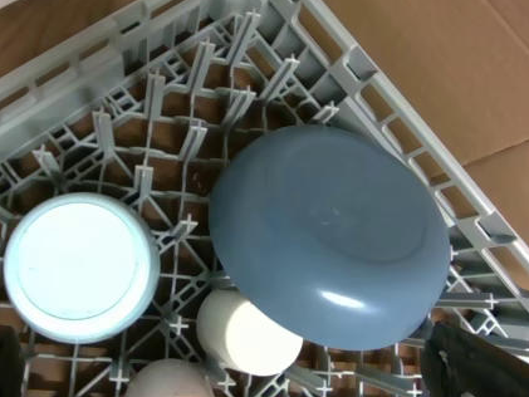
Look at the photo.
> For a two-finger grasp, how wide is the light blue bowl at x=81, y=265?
10.2 cm
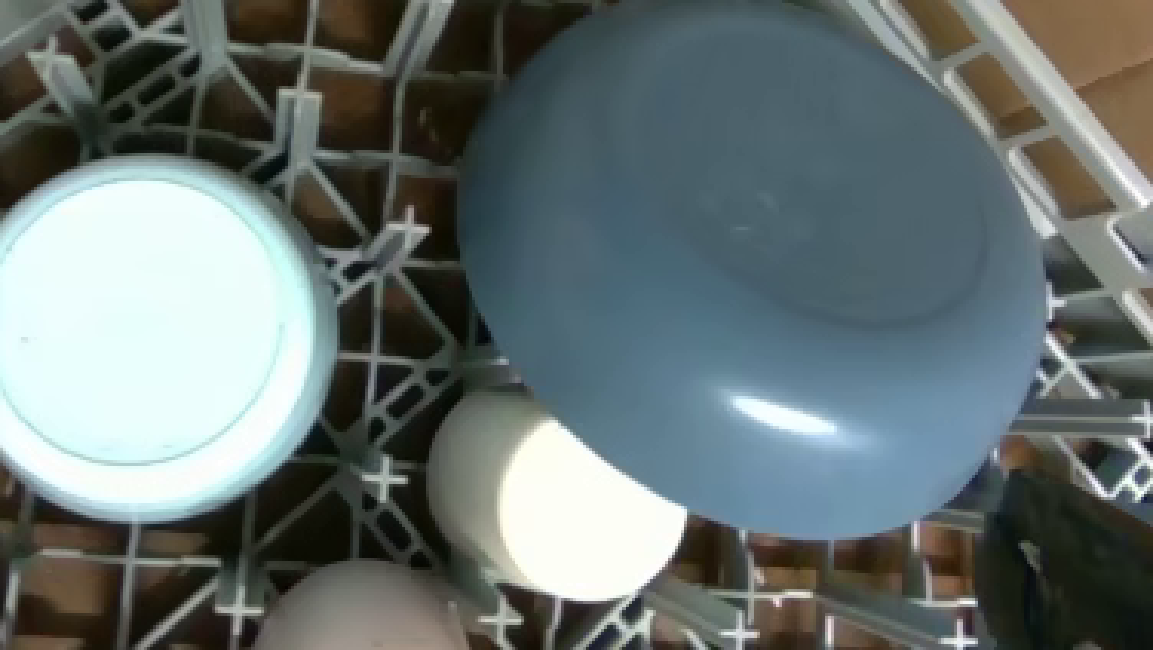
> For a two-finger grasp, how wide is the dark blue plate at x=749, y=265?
18.2 cm
